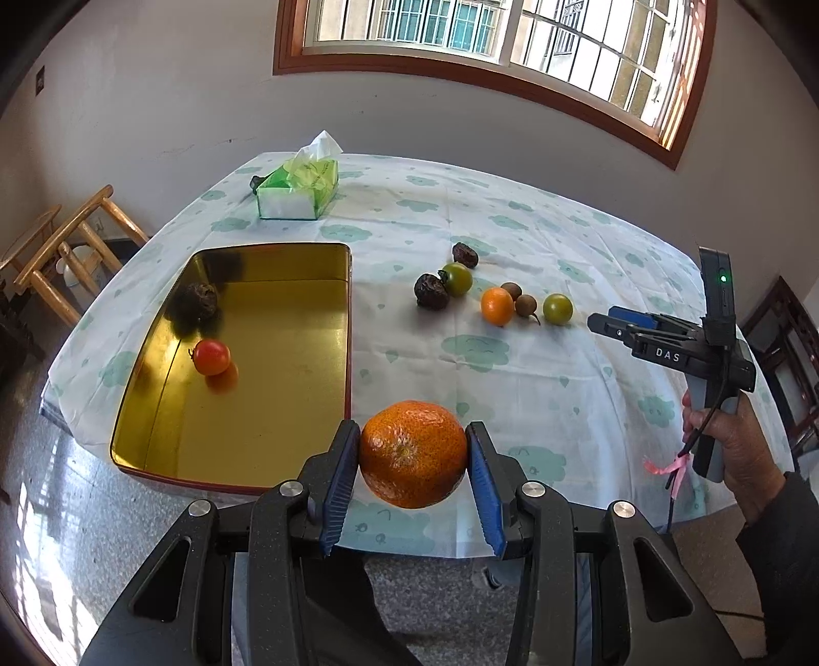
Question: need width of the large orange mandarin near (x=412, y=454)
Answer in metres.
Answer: 0.038 metres

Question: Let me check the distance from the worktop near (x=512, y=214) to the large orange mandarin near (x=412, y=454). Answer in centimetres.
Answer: 53.7 centimetres

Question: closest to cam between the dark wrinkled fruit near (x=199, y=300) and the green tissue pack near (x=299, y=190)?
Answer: the dark wrinkled fruit

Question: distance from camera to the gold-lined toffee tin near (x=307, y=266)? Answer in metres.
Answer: 0.312 metres

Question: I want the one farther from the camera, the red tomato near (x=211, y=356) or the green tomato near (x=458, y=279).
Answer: the green tomato

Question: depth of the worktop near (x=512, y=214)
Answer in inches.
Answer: 20.5 inches

